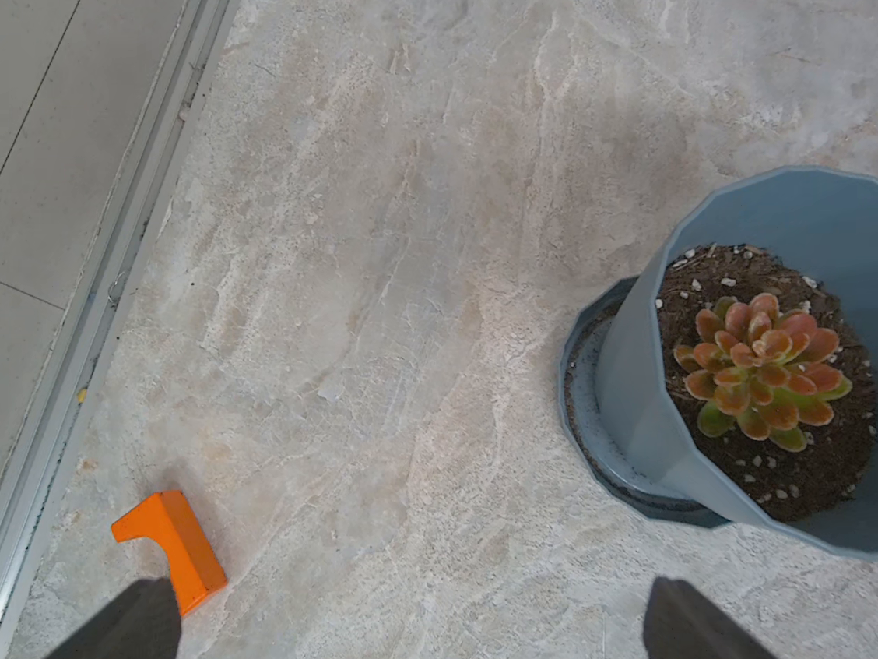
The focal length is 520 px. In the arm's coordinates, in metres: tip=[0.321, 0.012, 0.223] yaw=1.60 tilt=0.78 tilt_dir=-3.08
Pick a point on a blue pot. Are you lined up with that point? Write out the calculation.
Blue pot: pixel (631, 400)
Spot straight below the gripper: (424, 518)
Offset right in the picture ≈ 0.090 m
Offset up in the picture ≈ 0.049 m
Picture right, in the arm's axes = (cos(yaw), sin(yaw)) = (cos(1.60), sin(1.60)) = (-0.029, 1.000)
Picture up, in the arm's axes = (-sin(yaw), cos(yaw)) = (-1.000, -0.029)
Move = offset right × picture right + offset up × picture up = 0.090 × (-0.029, 1.000) + 0.049 × (-1.000, -0.029) = (-0.052, 0.089) m
Target = tip + move = (0.321, 0.012) + (-0.052, 0.089) = (0.269, 0.101) m
Length of the move = √((-0.052)² + 0.089²) = 0.103 m
Lined up (within 0.02 m)? 0.103 ≥ 0.02, so no
